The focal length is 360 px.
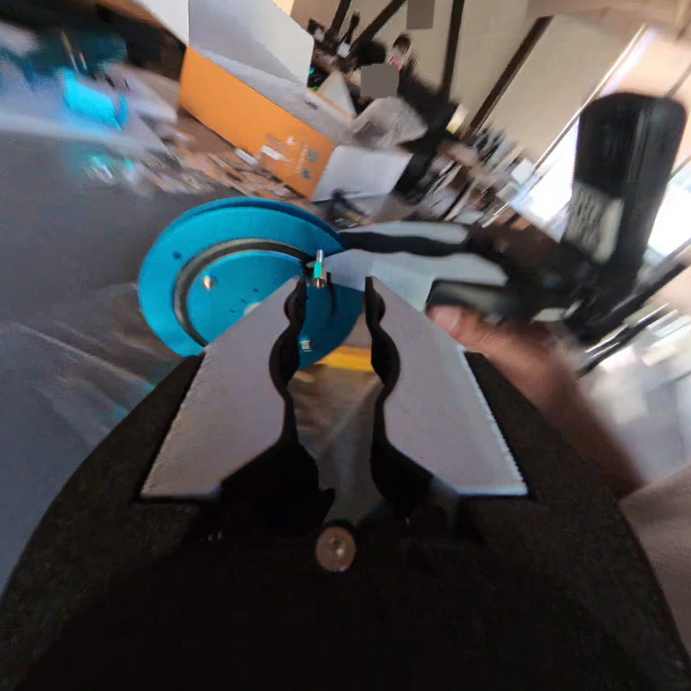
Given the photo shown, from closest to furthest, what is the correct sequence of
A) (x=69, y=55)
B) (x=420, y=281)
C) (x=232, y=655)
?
(x=232, y=655) → (x=420, y=281) → (x=69, y=55)

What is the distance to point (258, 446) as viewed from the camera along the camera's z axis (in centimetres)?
7.2

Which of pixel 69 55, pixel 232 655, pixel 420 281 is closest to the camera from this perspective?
pixel 232 655

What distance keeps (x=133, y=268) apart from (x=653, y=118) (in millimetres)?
312

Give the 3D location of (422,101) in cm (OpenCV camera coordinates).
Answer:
(46.8, -147.9, 206.9)

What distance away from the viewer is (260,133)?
0.499m

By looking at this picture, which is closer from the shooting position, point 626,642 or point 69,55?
point 626,642

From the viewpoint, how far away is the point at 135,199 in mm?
321

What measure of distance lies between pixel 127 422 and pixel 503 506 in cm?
7.3

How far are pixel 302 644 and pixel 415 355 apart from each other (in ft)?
0.207

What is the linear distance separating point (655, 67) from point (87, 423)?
653.1cm

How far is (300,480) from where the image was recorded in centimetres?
21.6

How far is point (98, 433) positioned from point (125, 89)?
515mm

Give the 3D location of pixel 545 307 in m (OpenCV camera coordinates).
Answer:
(0.100, -0.020, 0.182)

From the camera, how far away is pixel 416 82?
2054 millimetres

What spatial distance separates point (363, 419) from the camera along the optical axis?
10.83 inches

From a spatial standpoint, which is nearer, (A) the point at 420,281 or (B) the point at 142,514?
(B) the point at 142,514

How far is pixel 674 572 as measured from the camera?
19.1 cm

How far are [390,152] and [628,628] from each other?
70.4 centimetres

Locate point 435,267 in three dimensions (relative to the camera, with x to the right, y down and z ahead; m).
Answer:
(0.046, -0.041, 0.182)

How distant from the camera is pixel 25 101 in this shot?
0.341 metres

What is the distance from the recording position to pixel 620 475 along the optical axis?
25.4cm
